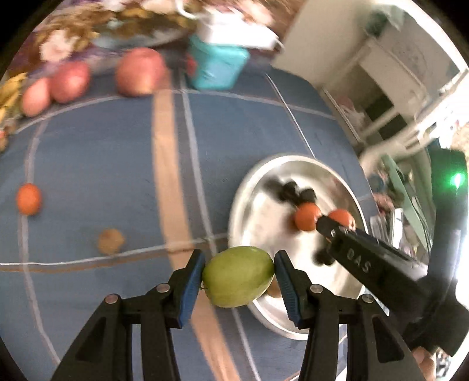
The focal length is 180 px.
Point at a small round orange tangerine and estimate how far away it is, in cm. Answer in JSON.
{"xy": [307, 216], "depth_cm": 20.5}
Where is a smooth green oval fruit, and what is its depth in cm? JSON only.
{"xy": [238, 274], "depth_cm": 9.8}
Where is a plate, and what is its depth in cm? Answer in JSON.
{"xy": [261, 221], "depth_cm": 21.0}
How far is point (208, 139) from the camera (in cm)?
21.5
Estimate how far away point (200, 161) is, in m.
0.201
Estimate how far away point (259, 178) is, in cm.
19.1
